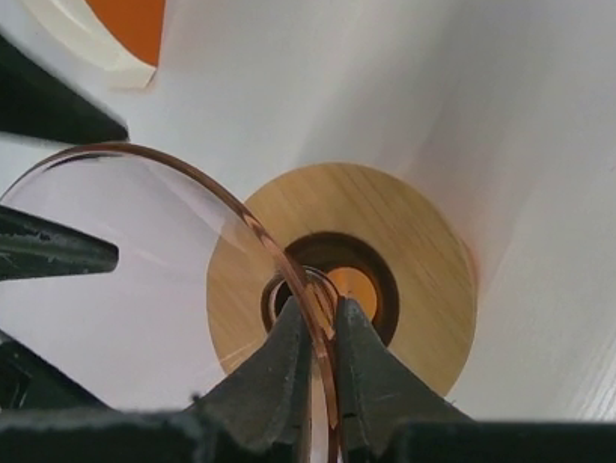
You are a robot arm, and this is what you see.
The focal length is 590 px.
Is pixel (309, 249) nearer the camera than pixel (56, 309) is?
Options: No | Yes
Yes

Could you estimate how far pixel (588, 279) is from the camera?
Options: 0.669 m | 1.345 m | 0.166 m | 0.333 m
0.333 m

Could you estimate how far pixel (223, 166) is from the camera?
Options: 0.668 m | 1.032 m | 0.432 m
0.432 m

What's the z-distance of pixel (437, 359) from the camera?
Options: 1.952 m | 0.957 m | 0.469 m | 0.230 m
0.230 m

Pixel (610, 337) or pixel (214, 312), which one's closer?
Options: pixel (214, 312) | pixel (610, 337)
pixel (214, 312)

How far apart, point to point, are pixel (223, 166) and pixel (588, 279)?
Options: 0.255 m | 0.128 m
0.255 m

